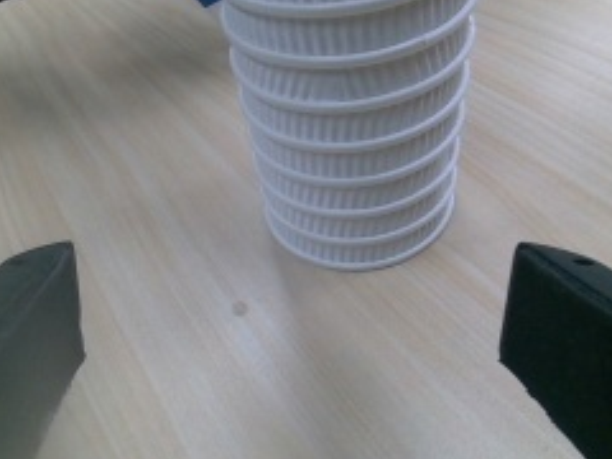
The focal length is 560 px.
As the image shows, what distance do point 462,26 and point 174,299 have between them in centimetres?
13.9

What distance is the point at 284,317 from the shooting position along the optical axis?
8.10 inches

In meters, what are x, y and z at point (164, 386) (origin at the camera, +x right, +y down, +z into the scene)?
(-0.050, 0.055, 0.191)

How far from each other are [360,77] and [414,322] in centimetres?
8.9

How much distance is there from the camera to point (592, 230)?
0.219 m

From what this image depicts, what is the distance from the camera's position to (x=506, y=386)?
0.180 meters

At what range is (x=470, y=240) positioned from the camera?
22.2cm

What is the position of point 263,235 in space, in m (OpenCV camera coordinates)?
(-0.018, 0.003, 0.235)

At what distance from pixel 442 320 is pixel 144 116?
20.0 cm

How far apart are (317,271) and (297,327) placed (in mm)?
26

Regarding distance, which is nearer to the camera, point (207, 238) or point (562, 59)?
point (207, 238)

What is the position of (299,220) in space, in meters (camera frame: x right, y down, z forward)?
(-0.003, -0.003, 0.205)

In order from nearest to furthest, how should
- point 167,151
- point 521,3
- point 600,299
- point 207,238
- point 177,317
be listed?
point 600,299 → point 177,317 → point 207,238 → point 167,151 → point 521,3

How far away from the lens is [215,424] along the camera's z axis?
17.9 cm

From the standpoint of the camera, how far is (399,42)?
0.151 meters

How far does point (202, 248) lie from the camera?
23.3 centimetres

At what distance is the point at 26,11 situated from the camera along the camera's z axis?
430mm

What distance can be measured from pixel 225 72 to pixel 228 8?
0.171 metres

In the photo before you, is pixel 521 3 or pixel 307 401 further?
pixel 521 3

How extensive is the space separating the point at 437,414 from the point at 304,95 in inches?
4.14

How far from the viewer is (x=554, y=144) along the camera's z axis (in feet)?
0.830

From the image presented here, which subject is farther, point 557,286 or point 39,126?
point 39,126

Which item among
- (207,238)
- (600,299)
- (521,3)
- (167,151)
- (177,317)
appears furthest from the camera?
(521,3)
